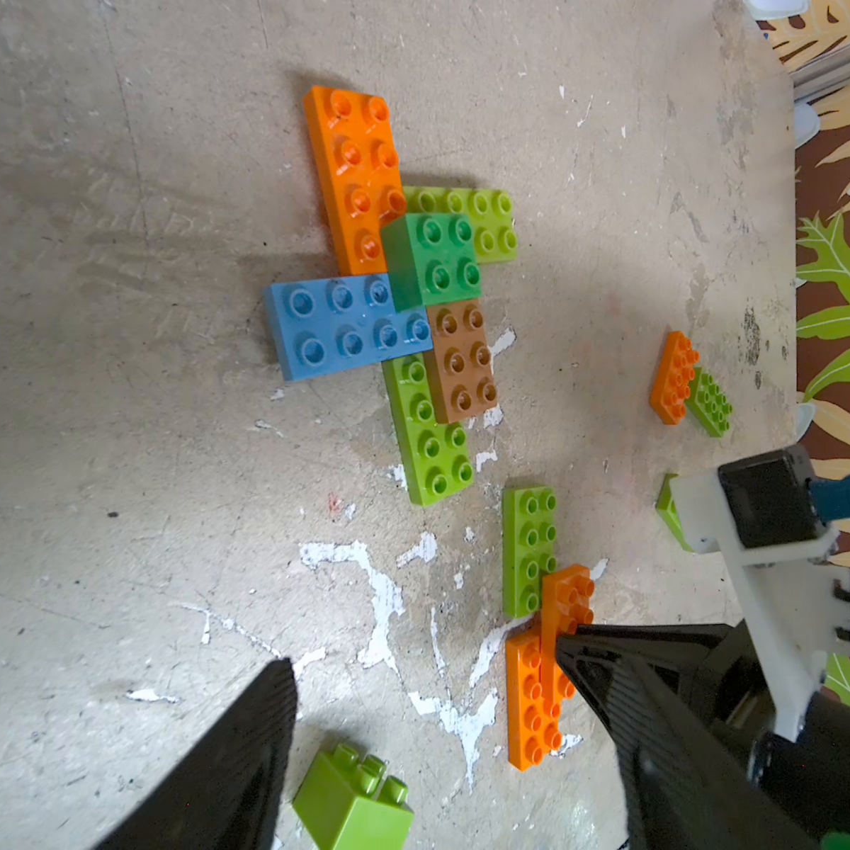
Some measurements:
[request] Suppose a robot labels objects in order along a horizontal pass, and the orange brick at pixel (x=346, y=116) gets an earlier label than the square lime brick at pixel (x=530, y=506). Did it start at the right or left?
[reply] left
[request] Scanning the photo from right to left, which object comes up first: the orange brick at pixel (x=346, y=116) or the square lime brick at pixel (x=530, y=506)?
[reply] the square lime brick
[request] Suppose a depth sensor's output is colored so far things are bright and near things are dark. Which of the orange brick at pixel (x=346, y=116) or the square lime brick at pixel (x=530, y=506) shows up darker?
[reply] the orange brick
